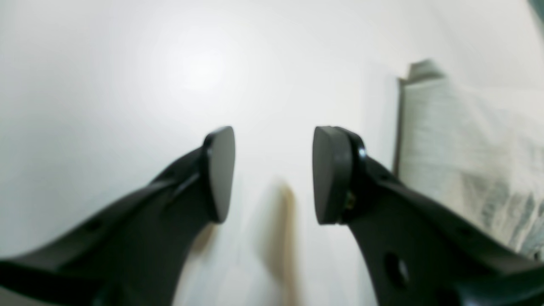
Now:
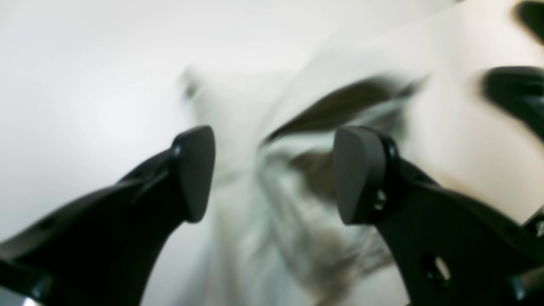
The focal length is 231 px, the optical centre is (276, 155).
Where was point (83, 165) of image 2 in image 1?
[270, 95]
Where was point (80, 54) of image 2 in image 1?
out of view
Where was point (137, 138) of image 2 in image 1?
[320, 90]
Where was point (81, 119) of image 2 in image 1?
[281, 48]
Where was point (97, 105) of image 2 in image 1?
[297, 41]
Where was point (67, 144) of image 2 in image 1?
[263, 67]
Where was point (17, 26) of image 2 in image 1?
out of view
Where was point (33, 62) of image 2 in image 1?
out of view
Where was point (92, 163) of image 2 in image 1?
[278, 96]
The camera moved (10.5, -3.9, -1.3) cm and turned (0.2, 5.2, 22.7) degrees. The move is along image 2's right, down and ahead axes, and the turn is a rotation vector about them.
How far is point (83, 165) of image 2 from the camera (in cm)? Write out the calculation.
In image 1: (270, 95)
Lens distortion: small
With the camera's turn undone = (270, 95) rotated by (-0.2, -5.2, -22.7) degrees = (227, 106)
Disparity in x = 227 − 83 = 144 px
Pixels from centre = 227 − 276 = -49 px
Depth = (focal length × move right − pixels from centre × move ahead) ÷ disparity = (231 × 10.5 − (-49) × (-1.3)) ÷ 144 = (2425.5 − 63.7) ÷ 144 = 2361.8 ÷ 144 = 16.4 cm
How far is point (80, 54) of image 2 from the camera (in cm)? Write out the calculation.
In image 1: out of view, so can't triangulate
Depth by eye ≈ 18.0 cm
